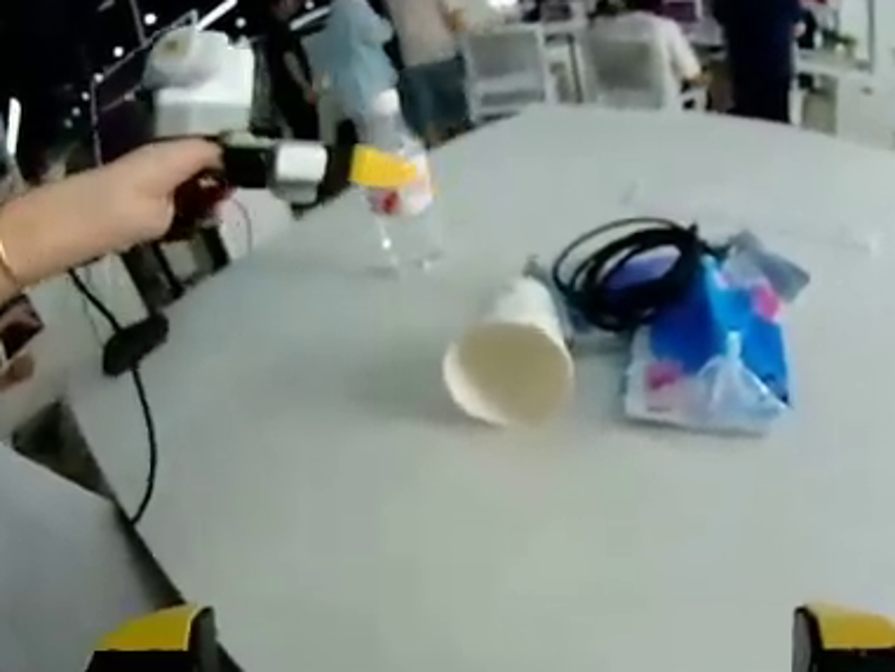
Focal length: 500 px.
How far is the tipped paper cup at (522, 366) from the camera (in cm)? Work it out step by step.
Real span ≈ 7.1 cm
Edge pixels: (475, 321), (563, 405)
Span in pixels = √((563 - 475)² + (405 - 321)²) = 122 px
Depth = focal length · real span / span in pixels = 500 · 7.1 / 122 = 29.1 cm
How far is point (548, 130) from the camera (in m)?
0.853
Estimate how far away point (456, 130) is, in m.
2.700
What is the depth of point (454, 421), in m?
0.305
